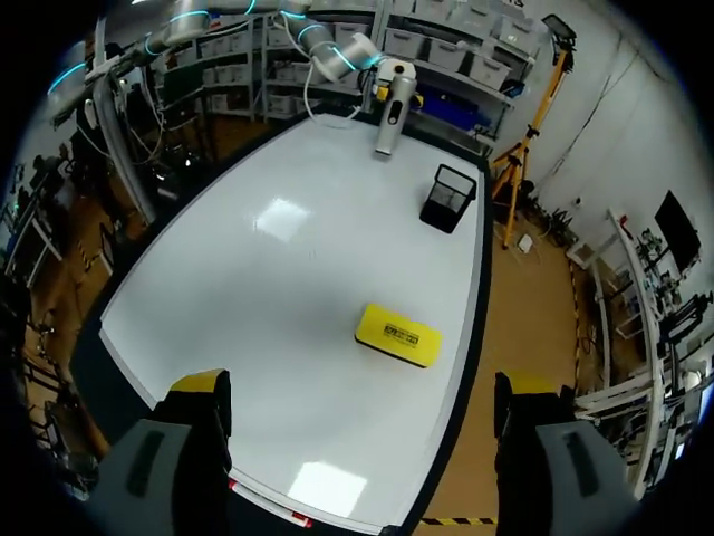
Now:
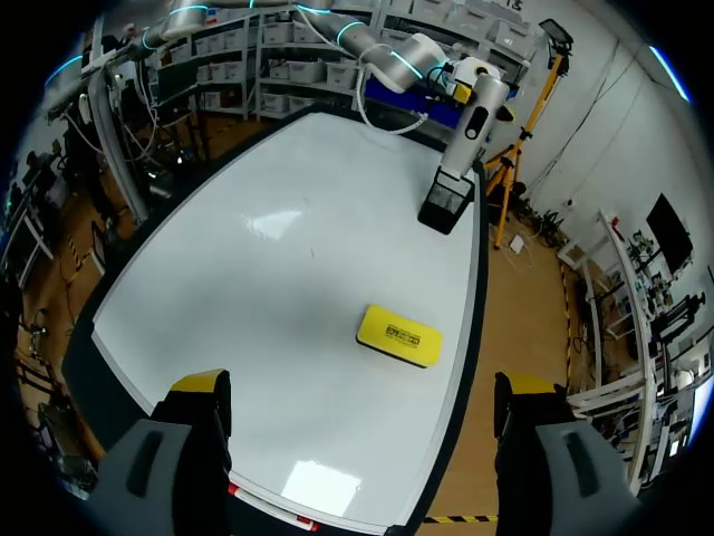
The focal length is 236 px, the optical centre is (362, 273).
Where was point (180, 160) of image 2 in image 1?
[188, 162]
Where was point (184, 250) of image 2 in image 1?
[190, 251]
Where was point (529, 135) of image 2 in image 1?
[536, 133]
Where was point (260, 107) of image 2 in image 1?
[267, 109]
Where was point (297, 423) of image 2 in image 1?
[295, 420]
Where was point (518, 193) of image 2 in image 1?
[526, 192]
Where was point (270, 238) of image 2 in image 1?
[273, 239]
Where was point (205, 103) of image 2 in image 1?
[212, 105]
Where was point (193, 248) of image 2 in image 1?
[199, 249]
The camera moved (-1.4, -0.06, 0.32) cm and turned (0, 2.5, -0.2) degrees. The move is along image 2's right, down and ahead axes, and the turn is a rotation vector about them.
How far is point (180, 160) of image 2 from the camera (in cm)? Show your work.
Match in image 1: (188, 162)
Lens distortion: too large to triangulate
Depth by eye ≈ 150.3 cm
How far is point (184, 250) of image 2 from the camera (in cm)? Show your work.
Match in image 1: (190, 251)
Lens distortion: too large to triangulate
Depth by eye ≈ 31.4 cm
